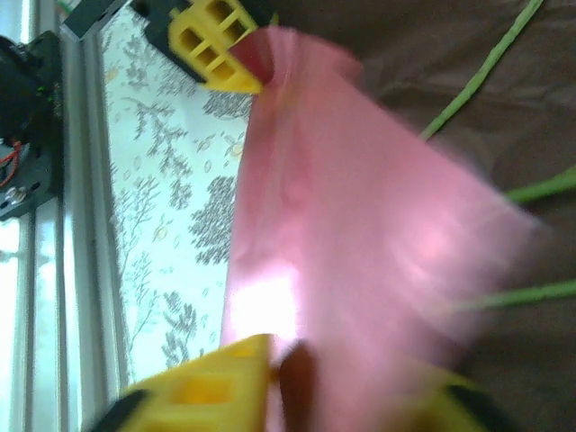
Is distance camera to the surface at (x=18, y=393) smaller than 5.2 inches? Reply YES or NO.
NO
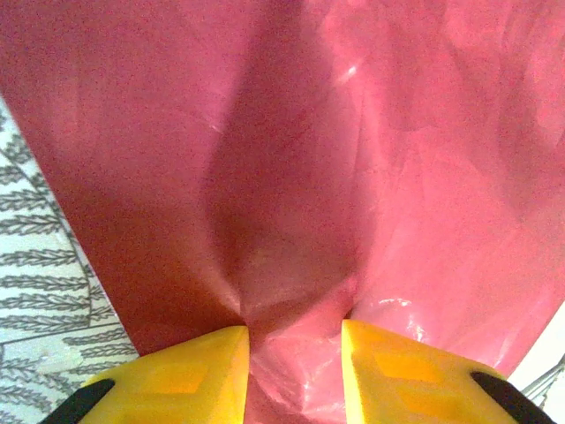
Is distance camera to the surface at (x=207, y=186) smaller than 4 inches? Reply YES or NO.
YES
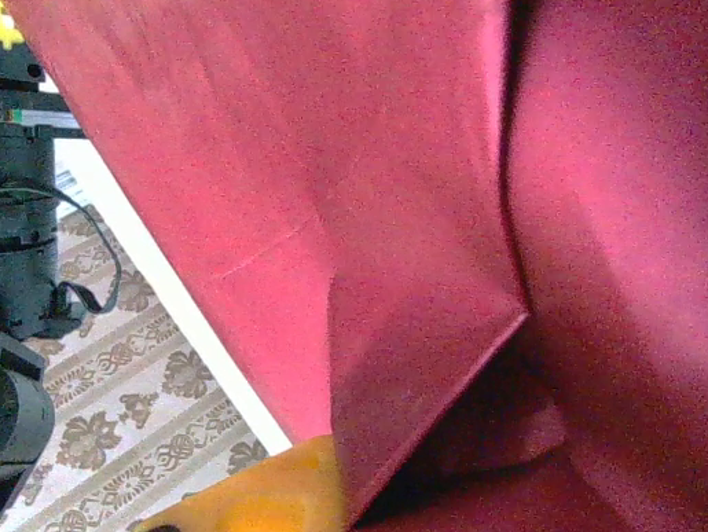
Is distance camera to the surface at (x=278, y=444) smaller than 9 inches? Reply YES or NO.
NO
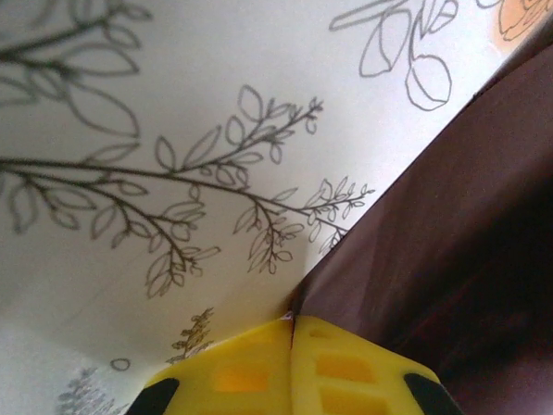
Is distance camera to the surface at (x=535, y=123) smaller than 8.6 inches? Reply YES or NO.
YES
